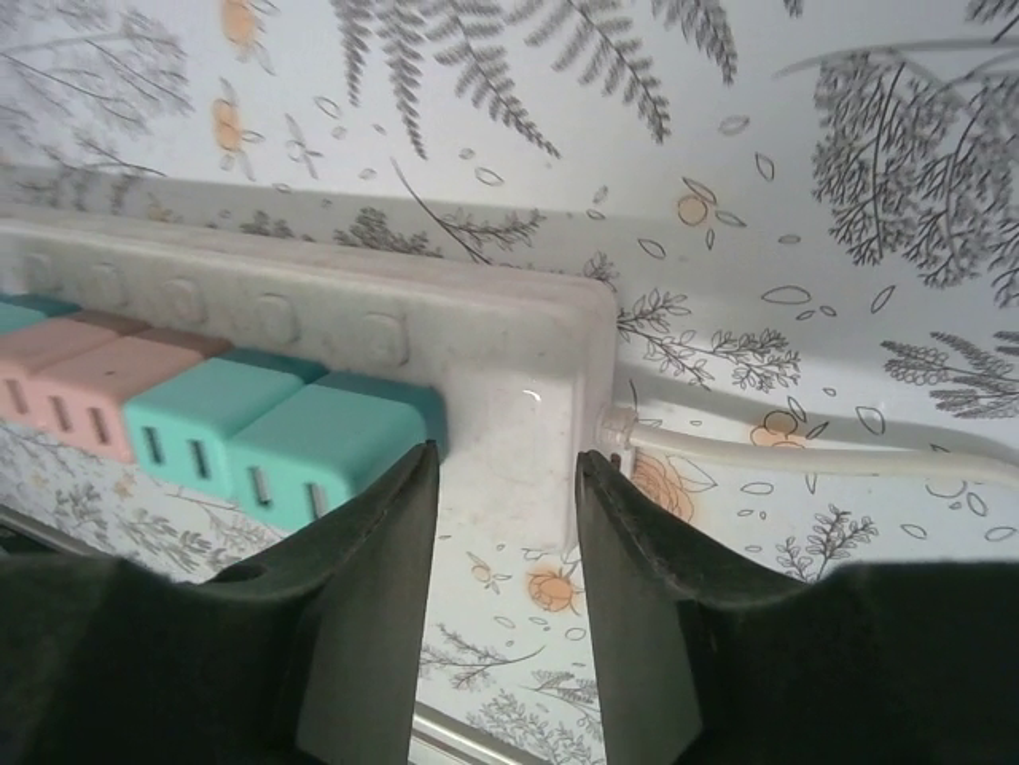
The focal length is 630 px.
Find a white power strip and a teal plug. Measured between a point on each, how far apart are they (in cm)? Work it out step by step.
White power strip: pixel (515, 343), depth ≈ 16.1 cm
Teal plug: pixel (306, 458), depth ≈ 14.7 cm
Difference across the image ≈ 5.7 cm
Depth difference = 16.1 − 14.7 = 1.4 cm
Distance = √(difference across the image² + depth difference²) = √(5.7² + 1.4²) = 5.9 cm
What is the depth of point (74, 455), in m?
0.37
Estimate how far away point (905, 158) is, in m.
0.14
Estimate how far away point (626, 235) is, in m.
0.17
